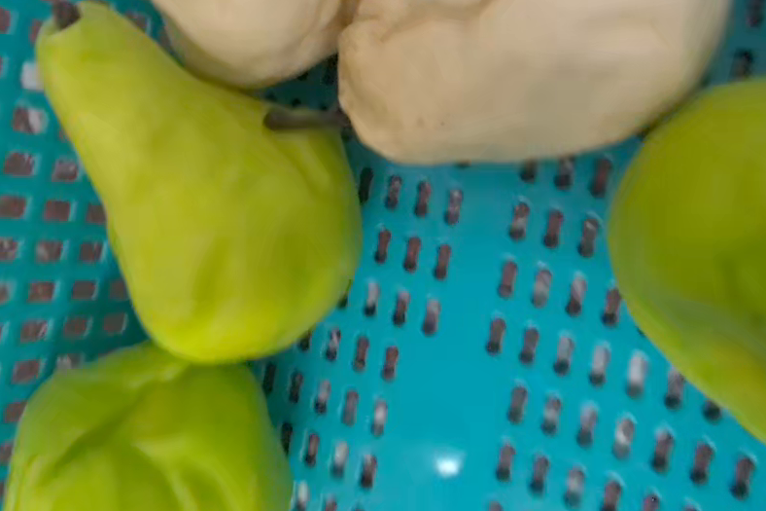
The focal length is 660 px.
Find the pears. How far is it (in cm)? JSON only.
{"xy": [203, 211], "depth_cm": 14.5}
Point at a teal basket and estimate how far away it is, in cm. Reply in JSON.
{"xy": [458, 383], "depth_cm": 18.4}
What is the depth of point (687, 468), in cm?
16.3
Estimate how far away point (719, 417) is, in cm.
16.3
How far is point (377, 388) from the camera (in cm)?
19.2
